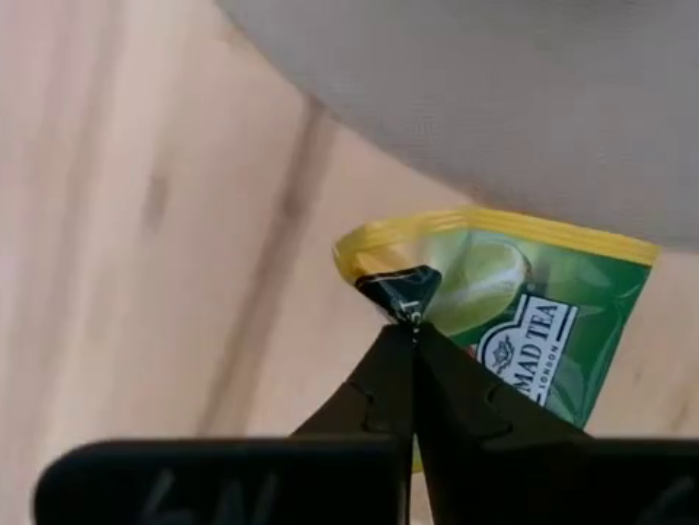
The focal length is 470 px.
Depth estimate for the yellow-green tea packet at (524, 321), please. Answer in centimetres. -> ~10.4 centimetres
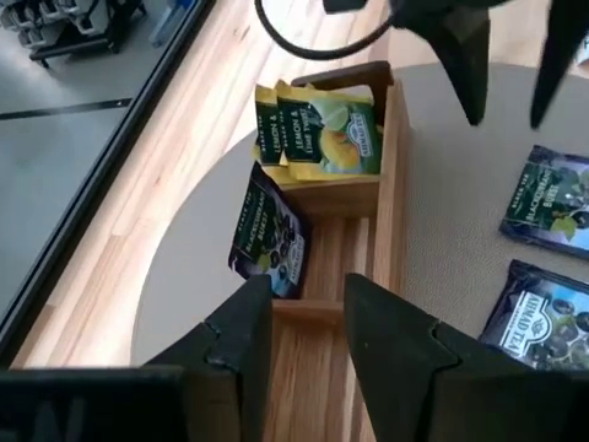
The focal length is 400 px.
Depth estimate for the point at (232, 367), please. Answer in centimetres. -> ~5.9 centimetres
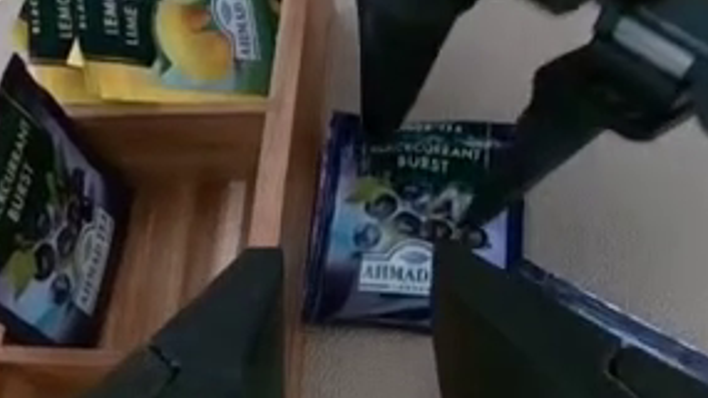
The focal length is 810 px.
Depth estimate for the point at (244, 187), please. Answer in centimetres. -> ~26.9 centimetres
